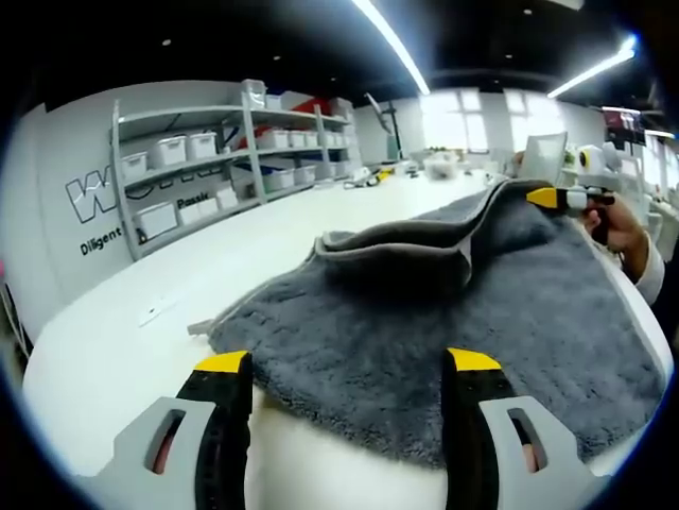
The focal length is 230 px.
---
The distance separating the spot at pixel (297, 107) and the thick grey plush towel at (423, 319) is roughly 463 cm.
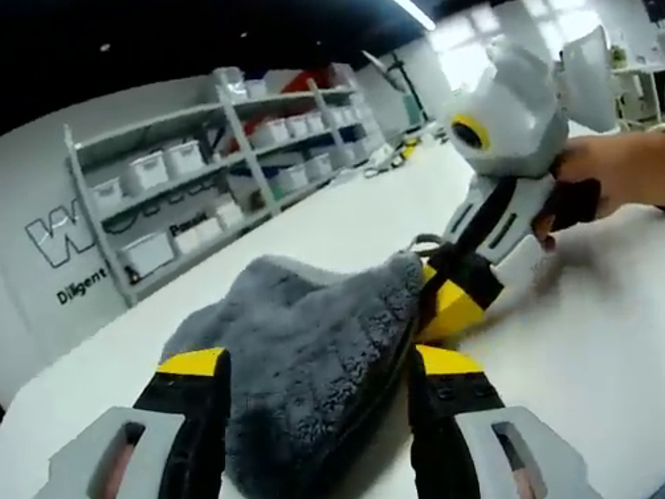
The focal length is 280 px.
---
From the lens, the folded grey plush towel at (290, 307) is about 20 cm away.
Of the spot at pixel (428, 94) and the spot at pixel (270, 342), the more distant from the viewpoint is the spot at pixel (428, 94).
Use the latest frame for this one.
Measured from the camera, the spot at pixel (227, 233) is 233 cm away.
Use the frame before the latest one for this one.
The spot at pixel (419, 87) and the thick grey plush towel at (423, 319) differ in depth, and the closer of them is the thick grey plush towel at (423, 319).
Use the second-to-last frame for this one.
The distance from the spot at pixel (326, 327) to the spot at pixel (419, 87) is 562 cm.
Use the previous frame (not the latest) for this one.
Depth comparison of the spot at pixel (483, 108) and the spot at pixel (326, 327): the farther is the spot at pixel (483, 108).
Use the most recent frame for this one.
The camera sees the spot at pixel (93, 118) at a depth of 175 cm.
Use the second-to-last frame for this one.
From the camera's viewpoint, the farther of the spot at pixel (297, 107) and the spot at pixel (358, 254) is the spot at pixel (297, 107).
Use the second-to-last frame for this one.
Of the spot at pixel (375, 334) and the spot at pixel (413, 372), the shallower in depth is the spot at pixel (413, 372).
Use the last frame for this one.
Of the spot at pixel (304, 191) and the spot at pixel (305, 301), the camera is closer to the spot at pixel (305, 301).
